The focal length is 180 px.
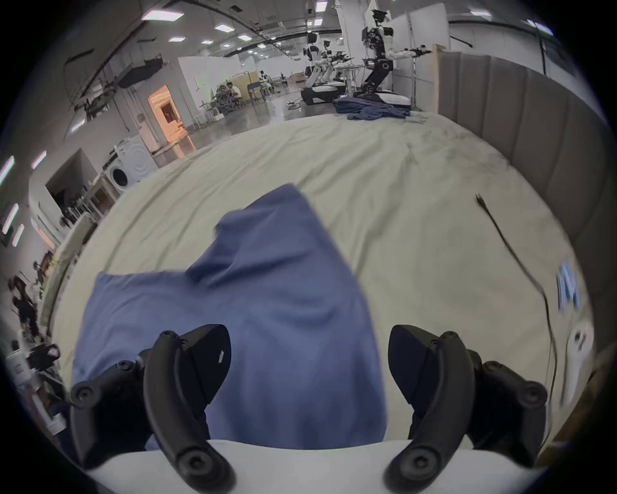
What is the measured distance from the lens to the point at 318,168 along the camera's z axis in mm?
340

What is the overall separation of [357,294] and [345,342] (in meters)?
0.050

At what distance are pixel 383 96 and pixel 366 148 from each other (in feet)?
6.647

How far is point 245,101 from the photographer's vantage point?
4.829 meters

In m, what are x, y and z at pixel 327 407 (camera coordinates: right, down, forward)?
(0.016, 0.134, 0.115)

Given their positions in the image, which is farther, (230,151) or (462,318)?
(230,151)

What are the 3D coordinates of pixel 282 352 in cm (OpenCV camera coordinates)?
(-2.3, 9.6, 14.7)

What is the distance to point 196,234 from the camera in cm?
28.2

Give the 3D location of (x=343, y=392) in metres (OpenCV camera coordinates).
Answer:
(0.030, 0.123, 0.122)

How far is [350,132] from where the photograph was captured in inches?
17.82

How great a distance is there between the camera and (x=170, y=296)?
0.207m

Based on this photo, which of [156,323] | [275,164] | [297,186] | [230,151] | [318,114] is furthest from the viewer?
[318,114]

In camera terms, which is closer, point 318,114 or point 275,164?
point 275,164

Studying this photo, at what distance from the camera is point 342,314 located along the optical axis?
0.166 metres

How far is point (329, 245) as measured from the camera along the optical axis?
21.6cm

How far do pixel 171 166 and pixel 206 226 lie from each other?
0.708m

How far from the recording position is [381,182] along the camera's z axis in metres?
0.279

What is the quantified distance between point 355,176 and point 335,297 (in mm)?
221

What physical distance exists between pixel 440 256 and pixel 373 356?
0.455 feet

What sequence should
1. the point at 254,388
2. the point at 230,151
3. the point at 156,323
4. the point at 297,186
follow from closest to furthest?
1. the point at 254,388
2. the point at 156,323
3. the point at 297,186
4. the point at 230,151

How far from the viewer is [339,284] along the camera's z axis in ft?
0.608

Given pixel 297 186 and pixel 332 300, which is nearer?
pixel 332 300

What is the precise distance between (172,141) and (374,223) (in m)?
7.460
